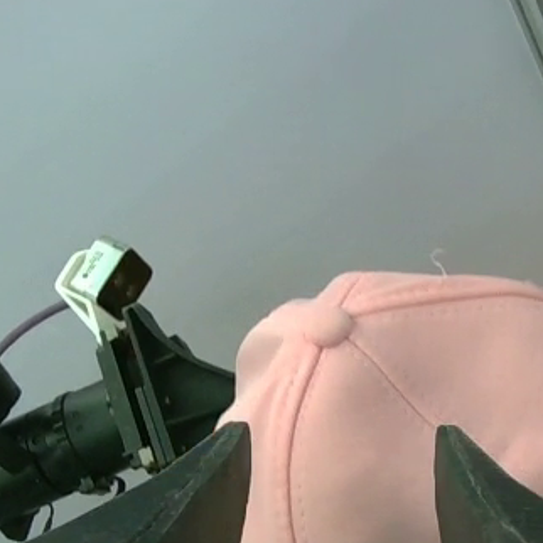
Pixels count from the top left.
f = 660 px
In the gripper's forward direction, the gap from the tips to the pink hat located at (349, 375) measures 2 in.
